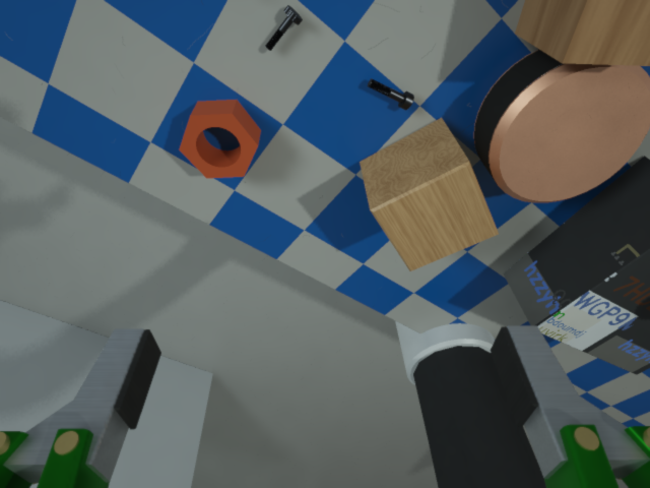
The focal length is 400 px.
Q: Estimate the distance from the camera to the block at (427, 196). Round it.
A: Roughly 0.21 meters.
Q: camera to the bolt at (393, 94) longer than camera to the box at (595, 276)? Answer yes or no.
A: no
Q: How far away does the nut at (211, 155) sit from the point where this was shot? Round it.
A: It's roughly 0.24 meters from the lens.
Q: The spot at pixel (301, 214): less than 0.4 meters from camera? Answer yes or no.
A: yes
Q: camera to the spot at pixel (5, 114) distance pls
Round it.
A: About 0.23 meters from the camera.
